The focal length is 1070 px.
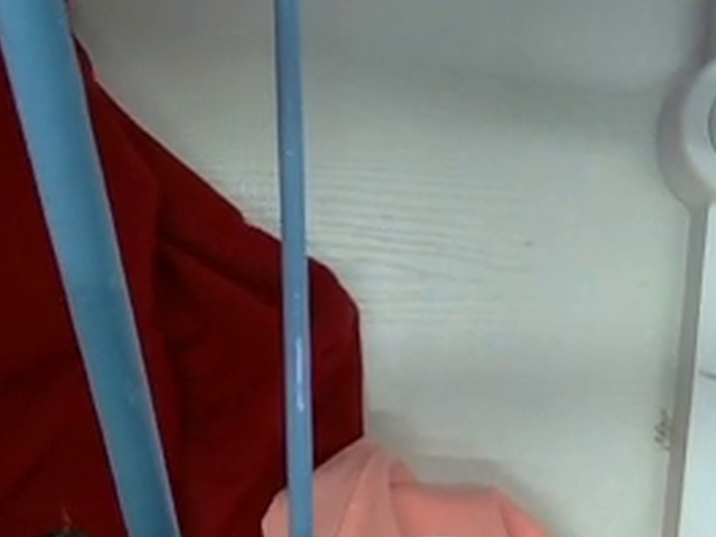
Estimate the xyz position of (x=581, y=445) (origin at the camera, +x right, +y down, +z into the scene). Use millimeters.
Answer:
(84, 68, 406)

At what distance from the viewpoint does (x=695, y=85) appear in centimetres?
39.8

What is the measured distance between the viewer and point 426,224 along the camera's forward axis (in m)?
0.420

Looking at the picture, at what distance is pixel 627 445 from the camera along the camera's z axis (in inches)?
15.93

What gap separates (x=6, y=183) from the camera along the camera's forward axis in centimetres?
35.3

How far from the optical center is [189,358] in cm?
38.9

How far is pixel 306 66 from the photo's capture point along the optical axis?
0.430 metres

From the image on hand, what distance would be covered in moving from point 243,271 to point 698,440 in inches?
6.90

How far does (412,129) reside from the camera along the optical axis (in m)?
0.425

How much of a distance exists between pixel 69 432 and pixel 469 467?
6.01 inches

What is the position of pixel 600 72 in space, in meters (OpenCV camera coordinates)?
(0.091, -0.072, 0.425)

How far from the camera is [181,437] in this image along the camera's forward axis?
39.1 cm

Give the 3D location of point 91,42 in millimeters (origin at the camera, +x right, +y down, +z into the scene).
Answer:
(-107, -89, 434)

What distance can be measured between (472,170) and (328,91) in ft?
0.209

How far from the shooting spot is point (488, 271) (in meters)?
0.416

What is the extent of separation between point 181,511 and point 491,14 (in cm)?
22.3

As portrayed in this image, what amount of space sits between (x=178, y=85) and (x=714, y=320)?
22.2 centimetres
